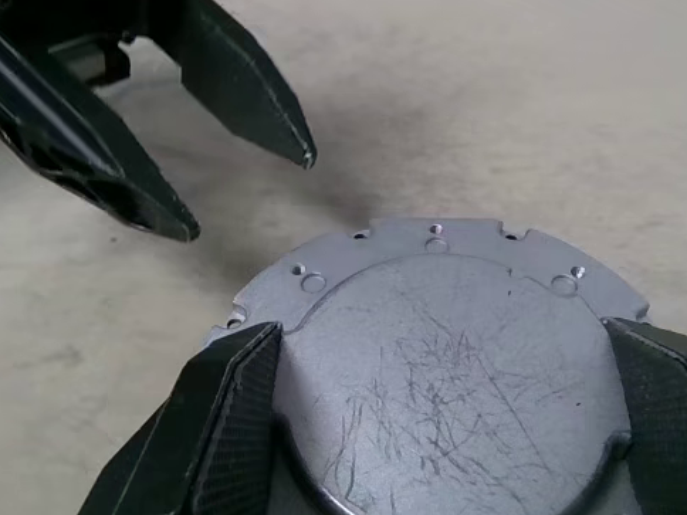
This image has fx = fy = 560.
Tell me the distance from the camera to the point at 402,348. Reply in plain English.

The point at 402,348 has a depth from the camera of 3.8 inches.

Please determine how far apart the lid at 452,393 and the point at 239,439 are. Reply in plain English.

The segment joining the lid at 452,393 and the point at 239,439 has a length of 1.4 inches.

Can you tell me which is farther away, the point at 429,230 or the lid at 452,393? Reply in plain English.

In this photo, of the point at 429,230 and the lid at 452,393, the more distant one is the point at 429,230.

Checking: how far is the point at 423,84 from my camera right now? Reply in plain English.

The depth of the point at 423,84 is 9.2 inches.

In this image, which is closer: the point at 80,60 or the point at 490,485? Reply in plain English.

In the depth comparison of the point at 80,60 and the point at 490,485, the closer one is the point at 490,485.

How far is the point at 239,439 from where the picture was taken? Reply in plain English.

The distance from the camera to the point at 239,439 is 2.9 inches.

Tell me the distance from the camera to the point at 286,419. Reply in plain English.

The depth of the point at 286,419 is 3.6 inches.

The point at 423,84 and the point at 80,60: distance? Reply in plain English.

Going straight from the point at 423,84 to the point at 80,60 covers 5.2 inches.

